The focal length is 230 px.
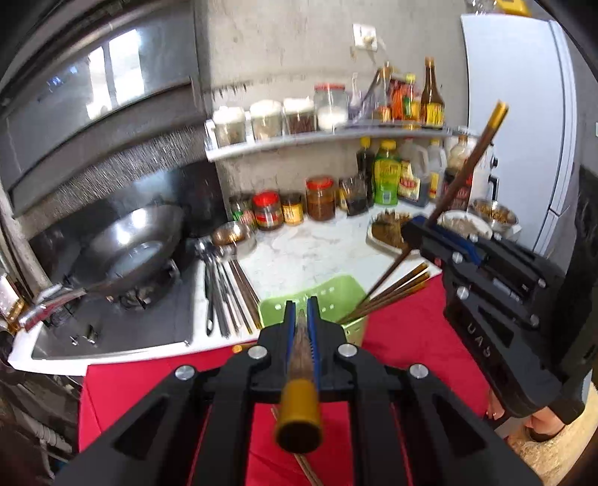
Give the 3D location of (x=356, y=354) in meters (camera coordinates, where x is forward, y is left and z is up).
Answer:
(0.076, -0.021, -0.037)

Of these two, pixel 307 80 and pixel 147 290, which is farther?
pixel 307 80

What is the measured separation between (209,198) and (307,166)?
1.066 feet

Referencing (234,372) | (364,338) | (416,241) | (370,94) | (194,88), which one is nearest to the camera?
(234,372)

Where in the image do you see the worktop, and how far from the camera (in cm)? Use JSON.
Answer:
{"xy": [299, 262], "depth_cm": 58.7}

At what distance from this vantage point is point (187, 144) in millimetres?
550

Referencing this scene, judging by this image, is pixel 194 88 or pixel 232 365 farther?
pixel 194 88

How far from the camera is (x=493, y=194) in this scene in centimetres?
66.9

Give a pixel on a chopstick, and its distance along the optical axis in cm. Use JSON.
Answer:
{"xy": [299, 404], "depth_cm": 5.5}

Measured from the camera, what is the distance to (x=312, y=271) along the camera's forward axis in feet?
1.813

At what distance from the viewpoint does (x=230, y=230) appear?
64.3 cm

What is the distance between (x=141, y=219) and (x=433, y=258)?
0.717 m

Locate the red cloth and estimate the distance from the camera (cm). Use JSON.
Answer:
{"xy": [404, 337], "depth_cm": 37.2}

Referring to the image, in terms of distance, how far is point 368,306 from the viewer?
0.858ft

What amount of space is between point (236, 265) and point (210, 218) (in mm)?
210

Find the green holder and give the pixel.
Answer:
(321, 295)

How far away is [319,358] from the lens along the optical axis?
0.079m

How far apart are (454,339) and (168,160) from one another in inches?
32.74

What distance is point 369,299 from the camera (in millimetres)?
289

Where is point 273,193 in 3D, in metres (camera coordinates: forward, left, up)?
(0.684, 0.076, 0.179)

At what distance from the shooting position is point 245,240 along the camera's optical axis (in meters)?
0.617
